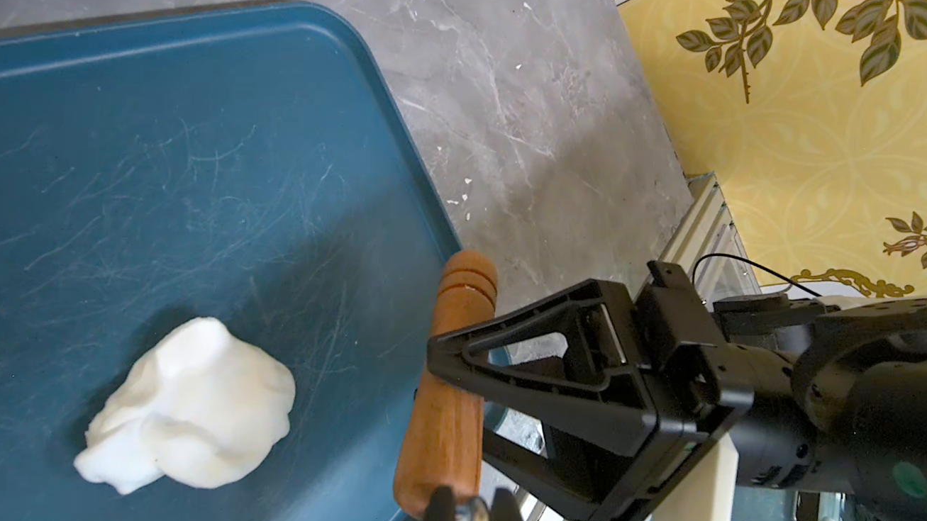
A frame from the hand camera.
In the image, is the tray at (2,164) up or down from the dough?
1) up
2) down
1)

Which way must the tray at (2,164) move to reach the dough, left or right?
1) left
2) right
2)

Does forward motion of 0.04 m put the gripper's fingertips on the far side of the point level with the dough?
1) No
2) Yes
1)

